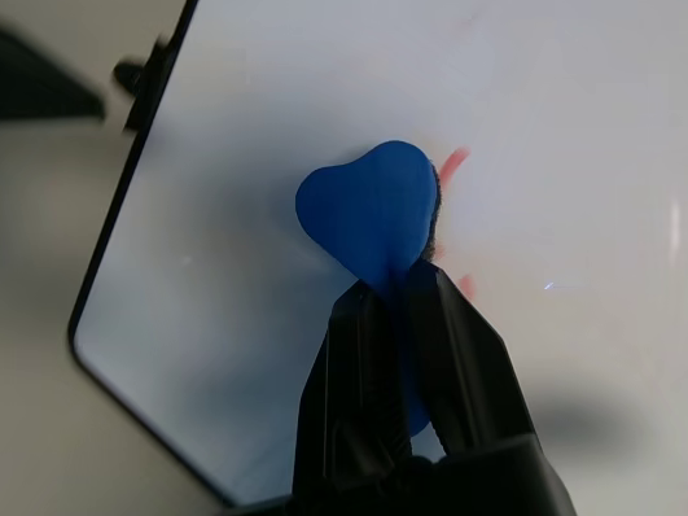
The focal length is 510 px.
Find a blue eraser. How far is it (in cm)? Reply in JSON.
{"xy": [369, 204], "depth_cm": 12.6}
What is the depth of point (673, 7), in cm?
13.1
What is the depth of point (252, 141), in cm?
16.7
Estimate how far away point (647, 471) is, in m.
0.138
